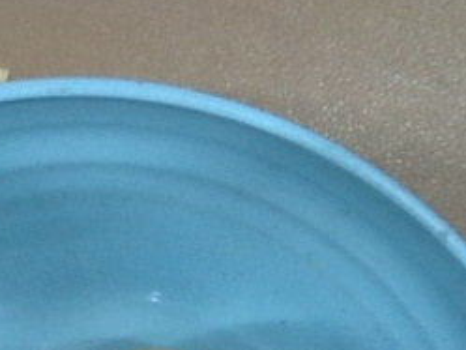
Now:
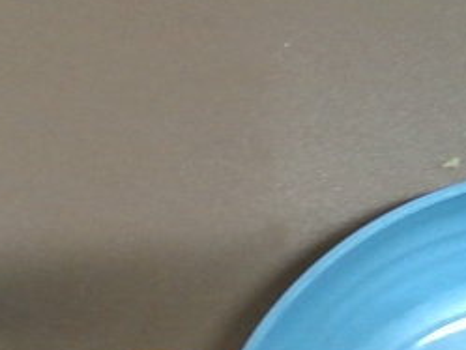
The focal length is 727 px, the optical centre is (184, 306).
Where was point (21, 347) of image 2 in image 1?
out of view
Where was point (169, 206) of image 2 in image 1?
out of view
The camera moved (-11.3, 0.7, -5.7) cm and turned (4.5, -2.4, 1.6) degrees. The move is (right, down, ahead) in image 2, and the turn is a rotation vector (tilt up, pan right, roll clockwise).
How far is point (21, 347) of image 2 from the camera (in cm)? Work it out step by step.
Match in image 1: out of view, so can't triangulate
Depth ≈ 22.8 cm
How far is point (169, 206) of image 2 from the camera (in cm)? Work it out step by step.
Match in image 1: out of view, so can't triangulate
Depth ≈ 22.0 cm
